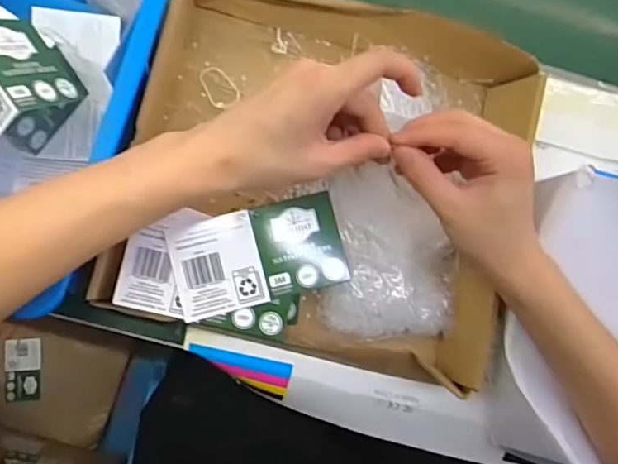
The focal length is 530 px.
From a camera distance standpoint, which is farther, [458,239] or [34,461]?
[34,461]

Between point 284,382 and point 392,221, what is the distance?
16.5cm

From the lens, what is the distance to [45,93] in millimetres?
359

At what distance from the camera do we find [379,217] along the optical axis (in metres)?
0.446

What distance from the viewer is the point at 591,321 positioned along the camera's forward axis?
0.387 metres

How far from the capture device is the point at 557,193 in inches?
16.65

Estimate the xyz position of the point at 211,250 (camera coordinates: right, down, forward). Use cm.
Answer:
(-7.2, 1.3, 38.8)

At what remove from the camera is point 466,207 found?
369mm

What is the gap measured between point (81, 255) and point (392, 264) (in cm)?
24.3

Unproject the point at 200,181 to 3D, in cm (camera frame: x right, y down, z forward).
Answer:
(-6.8, -3.2, 33.1)

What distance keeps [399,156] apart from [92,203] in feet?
0.671

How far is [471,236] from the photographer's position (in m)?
0.377

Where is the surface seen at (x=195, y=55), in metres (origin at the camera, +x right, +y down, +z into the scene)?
(-0.100, -0.154, 0.462)

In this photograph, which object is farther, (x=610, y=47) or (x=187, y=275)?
(x=610, y=47)

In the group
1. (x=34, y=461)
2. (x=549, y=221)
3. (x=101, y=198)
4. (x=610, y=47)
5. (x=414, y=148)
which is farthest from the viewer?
(x=610, y=47)

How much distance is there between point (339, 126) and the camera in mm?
389

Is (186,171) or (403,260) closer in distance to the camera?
(186,171)

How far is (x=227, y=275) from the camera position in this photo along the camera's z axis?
389 mm

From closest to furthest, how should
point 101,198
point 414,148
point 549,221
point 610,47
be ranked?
point 101,198, point 414,148, point 549,221, point 610,47

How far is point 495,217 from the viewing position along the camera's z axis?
36.3 cm

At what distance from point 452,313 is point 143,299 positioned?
0.811 feet

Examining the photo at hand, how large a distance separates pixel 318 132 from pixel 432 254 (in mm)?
173

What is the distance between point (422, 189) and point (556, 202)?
4.78 inches
